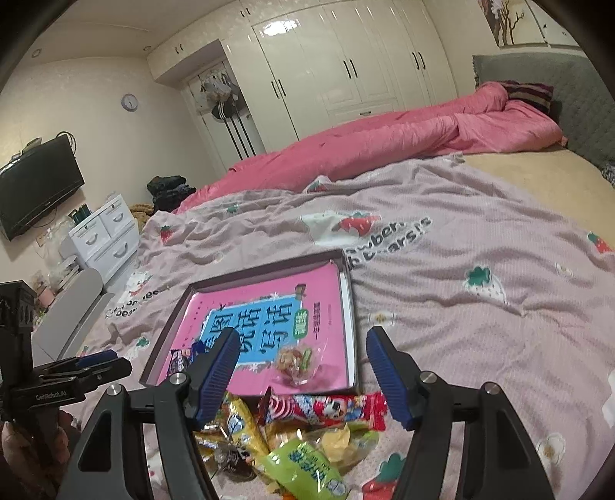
Find the distance between pixel (476, 319) and pixel (131, 277). [m] Roughly is fine. Digits only.
0.8
Checking: how far is pixel (172, 120) from my camera right now in m? Roughly is fine. Digits only.
2.3
Compared with pixel (131, 277), is pixel (154, 203) closer to the camera? Answer yes or no.
No
If I'm looking through this camera, how far away is pixel (476, 319) in m? Roughly is fine. Digits only.
0.2
Quick one: depth of pixel (177, 174) in m? Roughly is fine. Digits only.
2.4
Range to pixel (345, 280) in m? Roughly is fine. Digits only.
0.3
